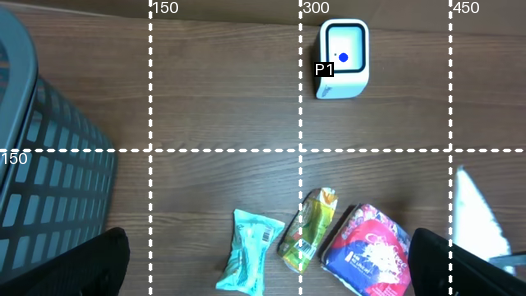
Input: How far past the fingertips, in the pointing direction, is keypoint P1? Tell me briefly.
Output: Estimated 421 mm.
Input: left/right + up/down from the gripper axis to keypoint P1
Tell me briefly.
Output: Adjust 138 mm to the right and 11 mm up.
